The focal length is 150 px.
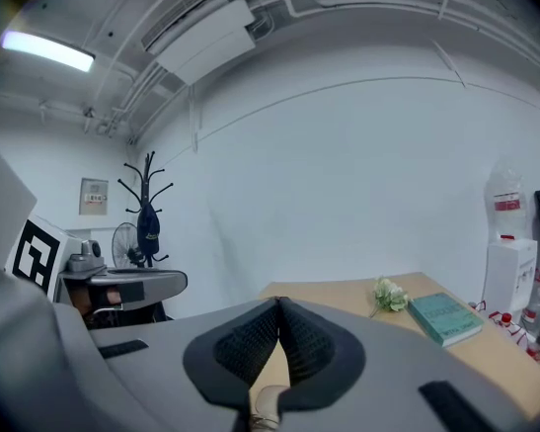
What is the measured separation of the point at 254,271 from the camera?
119.1cm

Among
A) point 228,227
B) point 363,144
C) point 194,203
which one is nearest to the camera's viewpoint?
point 363,144

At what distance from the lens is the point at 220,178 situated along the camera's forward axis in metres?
1.386

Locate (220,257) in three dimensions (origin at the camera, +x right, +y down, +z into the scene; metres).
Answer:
(-0.463, 0.384, 1.341)

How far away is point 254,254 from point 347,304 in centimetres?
79.0

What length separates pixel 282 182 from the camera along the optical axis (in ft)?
3.718

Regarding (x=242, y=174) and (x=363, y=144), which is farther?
(x=242, y=174)

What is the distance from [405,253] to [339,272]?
0.467m

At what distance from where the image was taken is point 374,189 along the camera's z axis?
2.821 feet

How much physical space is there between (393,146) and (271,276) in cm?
131.2

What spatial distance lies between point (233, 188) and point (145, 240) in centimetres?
80.1

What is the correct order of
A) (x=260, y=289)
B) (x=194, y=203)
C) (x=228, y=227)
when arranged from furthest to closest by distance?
(x=194, y=203), (x=228, y=227), (x=260, y=289)

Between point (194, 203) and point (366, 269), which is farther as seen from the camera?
point (194, 203)

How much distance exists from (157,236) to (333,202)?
1.173 m

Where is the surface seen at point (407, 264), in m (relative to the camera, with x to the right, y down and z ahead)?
(0.896, 0.311, 0.736)

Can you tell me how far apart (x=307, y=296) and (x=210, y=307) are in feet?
3.823

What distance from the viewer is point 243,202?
1265 millimetres

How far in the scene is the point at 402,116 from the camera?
29.89 inches

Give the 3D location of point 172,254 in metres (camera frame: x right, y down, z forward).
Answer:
(-1.228, 0.471, 1.674)

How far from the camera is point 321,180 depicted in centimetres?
101.5

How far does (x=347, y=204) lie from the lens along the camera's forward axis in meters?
0.932

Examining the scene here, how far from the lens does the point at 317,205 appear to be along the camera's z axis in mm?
1018
